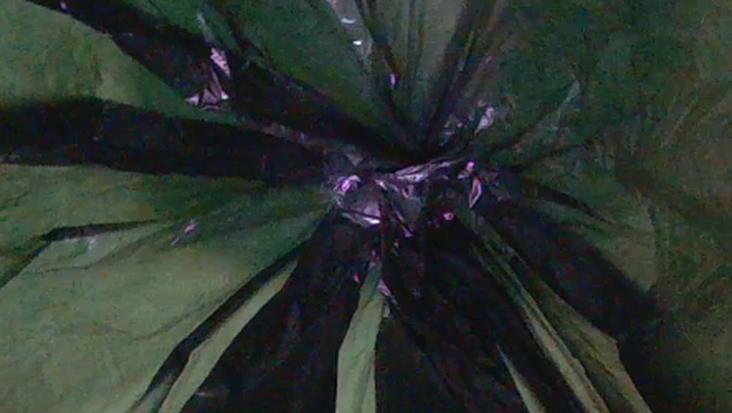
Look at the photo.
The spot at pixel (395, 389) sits 10.0 cm from the camera.
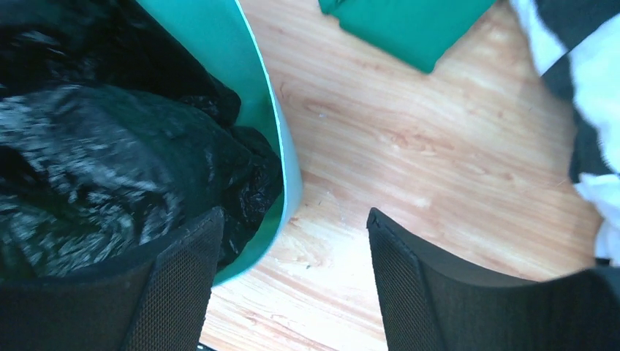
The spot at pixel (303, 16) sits 44.3 cm from the camera.
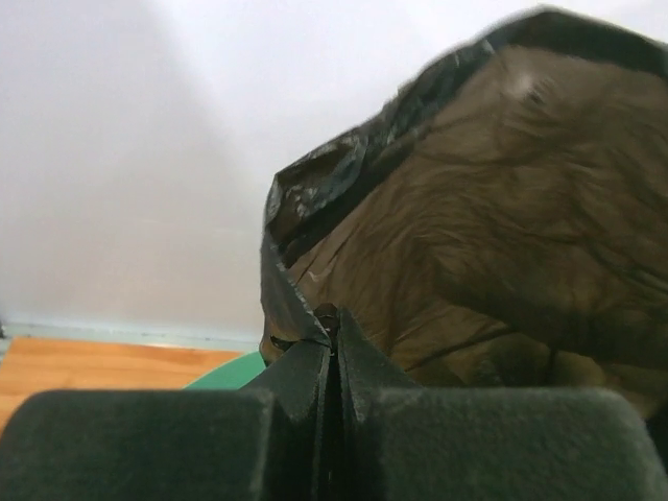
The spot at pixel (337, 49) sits 51.3 cm from the camera.
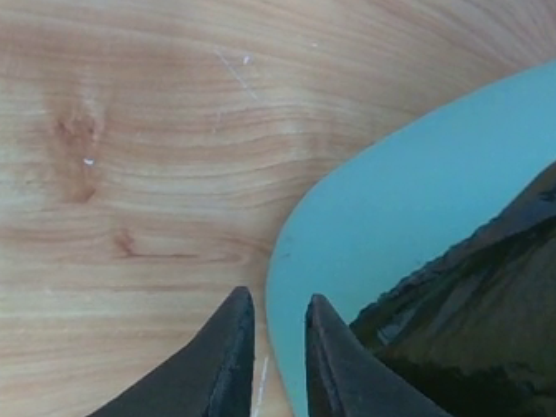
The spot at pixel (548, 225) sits 11.6 cm from the camera.
